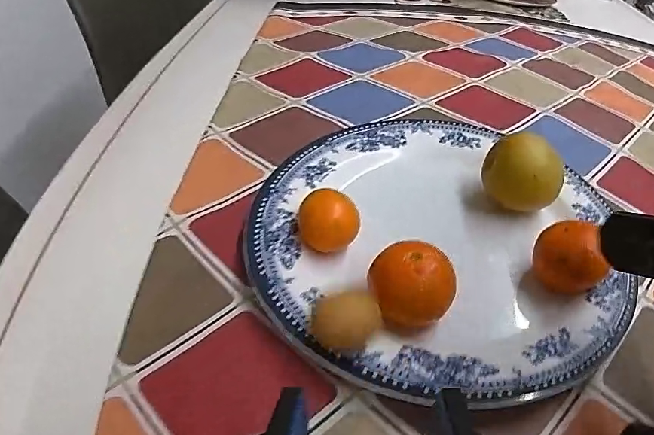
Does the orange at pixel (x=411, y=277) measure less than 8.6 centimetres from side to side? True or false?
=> true
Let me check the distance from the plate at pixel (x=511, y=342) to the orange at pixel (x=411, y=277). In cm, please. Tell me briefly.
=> Around 6 centimetres, point to point.
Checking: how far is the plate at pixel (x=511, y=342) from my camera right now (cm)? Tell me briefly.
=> About 21 centimetres from the camera.
